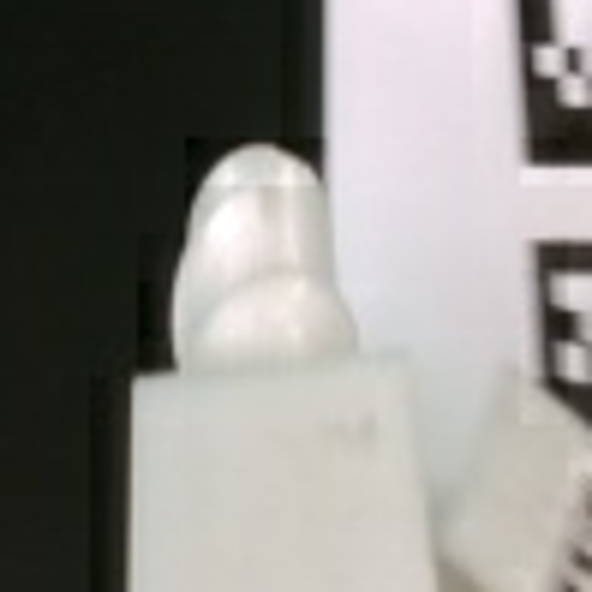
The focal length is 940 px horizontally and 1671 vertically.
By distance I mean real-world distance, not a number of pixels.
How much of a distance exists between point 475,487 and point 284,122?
0.091m

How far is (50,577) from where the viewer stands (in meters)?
0.211

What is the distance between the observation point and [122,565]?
213 millimetres

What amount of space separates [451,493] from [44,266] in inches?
4.18

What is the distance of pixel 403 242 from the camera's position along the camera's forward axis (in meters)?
0.244

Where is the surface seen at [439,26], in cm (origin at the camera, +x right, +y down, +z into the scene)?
(3.9, -4.2, 26.8)

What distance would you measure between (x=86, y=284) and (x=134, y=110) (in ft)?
0.110

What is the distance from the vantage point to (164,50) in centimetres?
26.3

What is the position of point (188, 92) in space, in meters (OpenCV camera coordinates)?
(-0.029, -0.031, 0.258)

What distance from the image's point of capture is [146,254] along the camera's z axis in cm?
24.1

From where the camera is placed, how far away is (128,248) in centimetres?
24.1

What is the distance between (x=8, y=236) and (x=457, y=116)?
0.392 feet

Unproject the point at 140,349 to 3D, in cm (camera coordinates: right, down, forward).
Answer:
(-3.8, 0.7, 23.1)

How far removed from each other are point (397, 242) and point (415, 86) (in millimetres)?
30

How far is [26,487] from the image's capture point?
21.8 centimetres

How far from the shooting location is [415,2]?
0.270 metres

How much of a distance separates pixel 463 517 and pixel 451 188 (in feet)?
0.247

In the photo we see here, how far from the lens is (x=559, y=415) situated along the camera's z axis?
194mm
